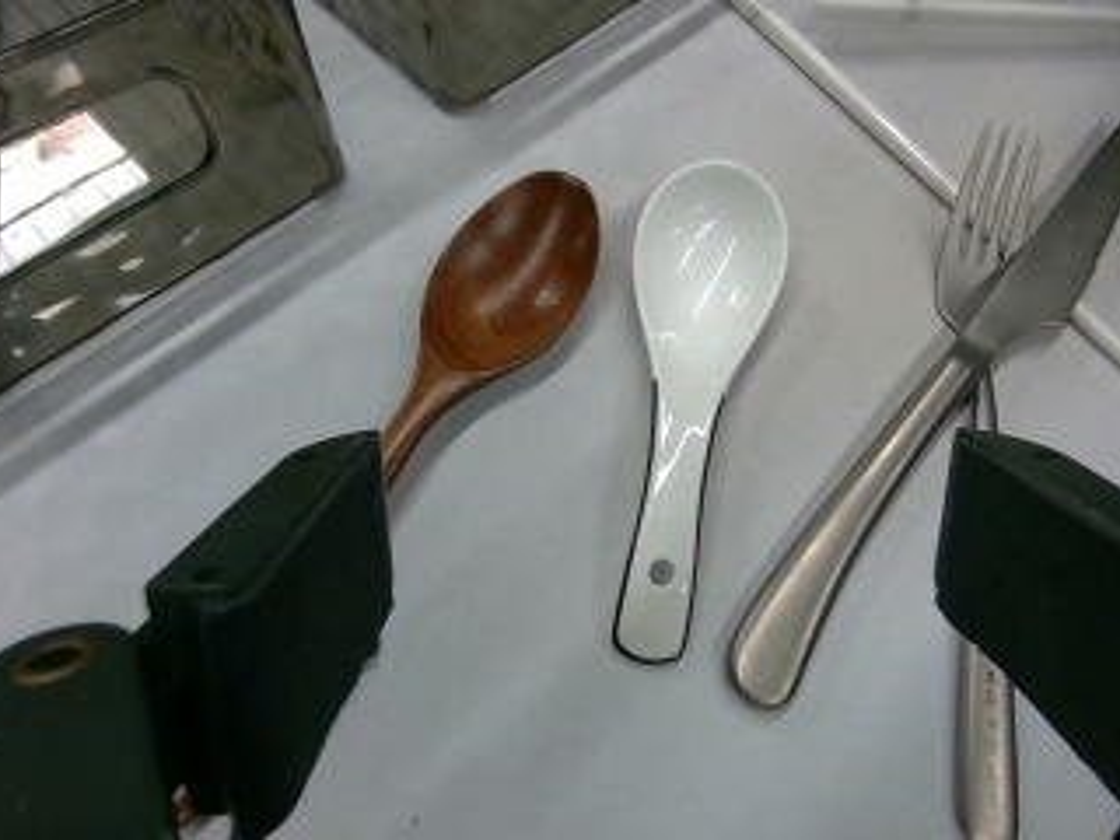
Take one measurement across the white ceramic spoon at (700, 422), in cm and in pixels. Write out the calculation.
Real size ≈ 12.3 cm
Edges: (690, 616), (715, 162)
Apparent size = sqrt((715 - 690)^2 + (616 - 162)^2) = 455 px
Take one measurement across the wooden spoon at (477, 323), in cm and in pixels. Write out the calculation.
Real size ≈ 3.5 cm
Edges: (431, 277), (520, 366)
Apparent size = sqrt((520 - 431)^2 + (366 - 277)^2) = 126 px
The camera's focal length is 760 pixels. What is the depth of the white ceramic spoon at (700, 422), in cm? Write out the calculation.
Depth = focal length * real size / apparent size = 760 * 12.3 / 455 = 20.5 cm
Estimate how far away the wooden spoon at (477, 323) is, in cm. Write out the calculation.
Depth = focal length * real size / apparent size = 760 * 3.5 / 126 = 21.1 cm
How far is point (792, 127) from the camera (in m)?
0.251
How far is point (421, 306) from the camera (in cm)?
20.4
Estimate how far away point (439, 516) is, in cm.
19.0
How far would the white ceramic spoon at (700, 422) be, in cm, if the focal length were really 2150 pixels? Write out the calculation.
Depth = focal length * real size / apparent size = 2150 * 12.3 / 455 = 58.1 cm
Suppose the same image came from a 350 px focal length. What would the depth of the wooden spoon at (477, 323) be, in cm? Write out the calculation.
Depth = focal length * real size / apparent size = 350 * 3.5 / 126 = 9.7 cm
